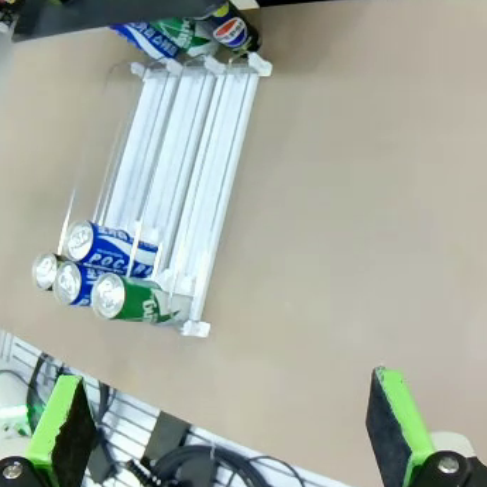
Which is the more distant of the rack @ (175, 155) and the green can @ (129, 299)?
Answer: the rack
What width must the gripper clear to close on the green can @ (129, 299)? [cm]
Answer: approximately 4.7 centimeters
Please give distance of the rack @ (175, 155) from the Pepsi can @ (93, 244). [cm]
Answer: approximately 20.1 centimeters
